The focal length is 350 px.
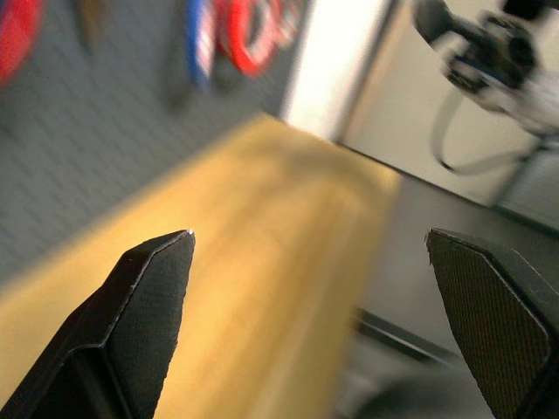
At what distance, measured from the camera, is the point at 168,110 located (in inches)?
15.62

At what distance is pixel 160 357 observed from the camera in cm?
7.7

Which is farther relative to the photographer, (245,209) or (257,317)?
(245,209)

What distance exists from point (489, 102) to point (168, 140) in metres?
0.370

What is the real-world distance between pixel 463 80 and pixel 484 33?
0.042 m

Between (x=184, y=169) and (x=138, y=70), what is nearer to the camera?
(x=138, y=70)

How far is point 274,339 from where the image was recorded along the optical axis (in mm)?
329

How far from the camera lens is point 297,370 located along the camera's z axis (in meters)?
0.311

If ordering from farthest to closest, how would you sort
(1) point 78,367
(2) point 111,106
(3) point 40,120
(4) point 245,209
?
(4) point 245,209 → (2) point 111,106 → (3) point 40,120 → (1) point 78,367

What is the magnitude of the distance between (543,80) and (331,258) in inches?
11.14

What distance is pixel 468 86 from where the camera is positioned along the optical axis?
32.1 centimetres

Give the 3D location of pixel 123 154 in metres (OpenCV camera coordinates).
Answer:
(-0.160, -0.061, 0.358)

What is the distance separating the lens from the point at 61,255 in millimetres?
328

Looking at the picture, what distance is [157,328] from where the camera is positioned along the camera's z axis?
0.076 metres

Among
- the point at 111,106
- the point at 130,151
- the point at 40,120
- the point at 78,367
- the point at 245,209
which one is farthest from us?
the point at 245,209

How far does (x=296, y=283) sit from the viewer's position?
38.8 cm

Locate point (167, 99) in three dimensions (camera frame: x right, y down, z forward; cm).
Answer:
(-12.3, -12.7, 38.6)

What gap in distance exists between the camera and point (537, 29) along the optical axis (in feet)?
0.975

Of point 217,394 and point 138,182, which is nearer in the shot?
point 217,394

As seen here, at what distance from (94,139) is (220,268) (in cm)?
17.8

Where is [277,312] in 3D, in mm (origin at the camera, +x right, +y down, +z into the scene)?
(0, 103, 353)

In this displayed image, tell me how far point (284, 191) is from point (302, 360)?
0.262 m

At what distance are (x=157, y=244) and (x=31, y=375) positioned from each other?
0.035 m
